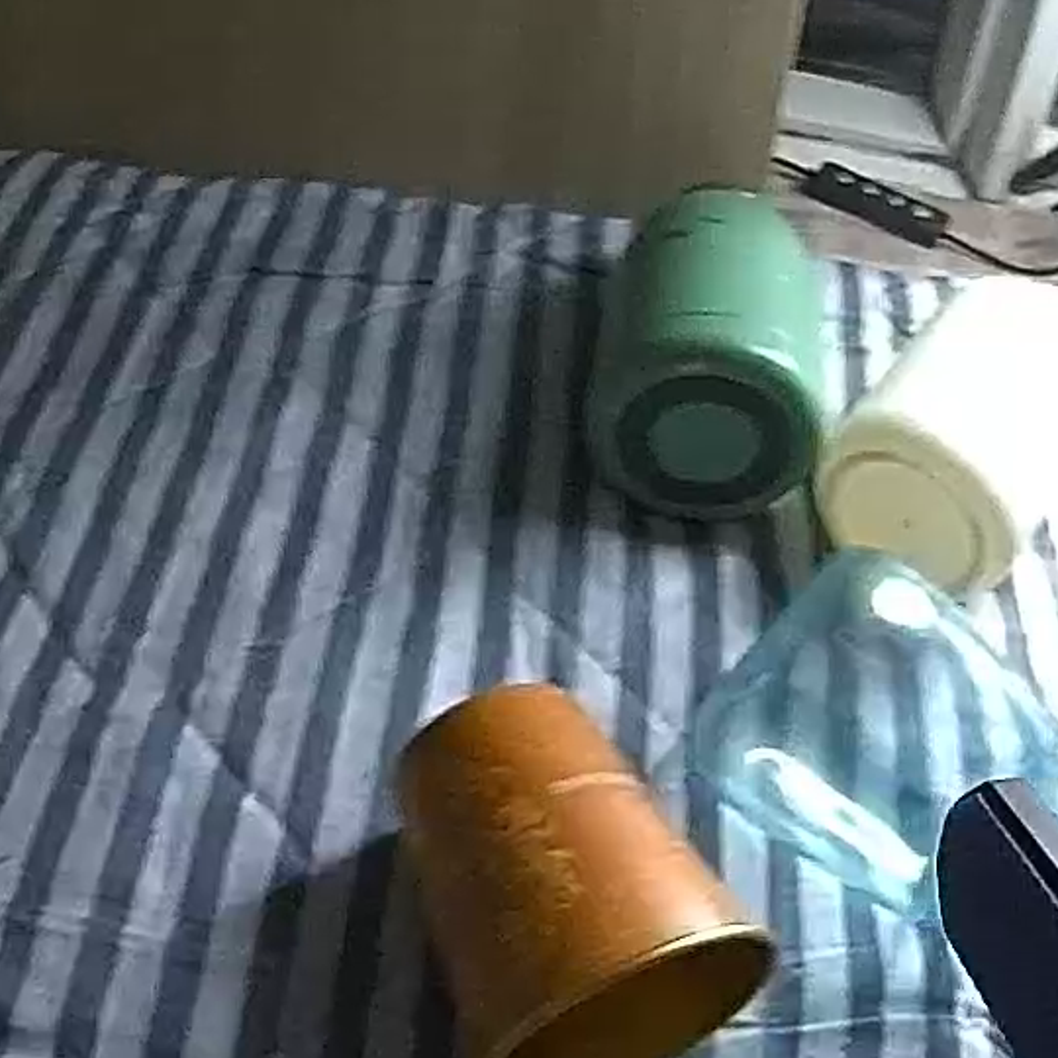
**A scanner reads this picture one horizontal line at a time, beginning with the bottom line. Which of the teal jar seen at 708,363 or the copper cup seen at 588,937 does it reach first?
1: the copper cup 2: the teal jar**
1: the copper cup

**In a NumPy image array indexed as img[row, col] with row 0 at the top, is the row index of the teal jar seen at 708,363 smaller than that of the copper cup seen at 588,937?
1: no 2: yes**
2: yes

